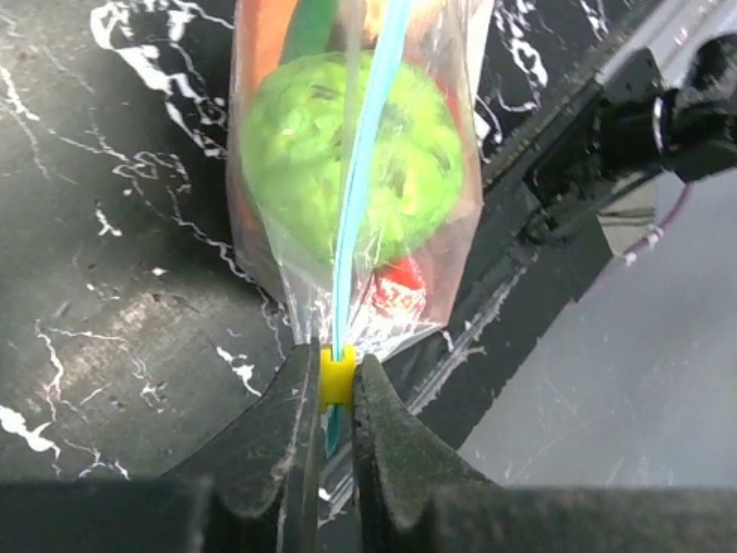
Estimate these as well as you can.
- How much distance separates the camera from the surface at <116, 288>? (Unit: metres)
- ~0.317 metres
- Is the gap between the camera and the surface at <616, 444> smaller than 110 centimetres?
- Yes
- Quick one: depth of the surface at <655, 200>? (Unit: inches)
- ~23.1 inches
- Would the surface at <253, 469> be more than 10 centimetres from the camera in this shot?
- No
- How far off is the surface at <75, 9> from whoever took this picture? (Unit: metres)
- ~0.304 metres
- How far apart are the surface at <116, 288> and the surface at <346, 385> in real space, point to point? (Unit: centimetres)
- ~22.4 centimetres
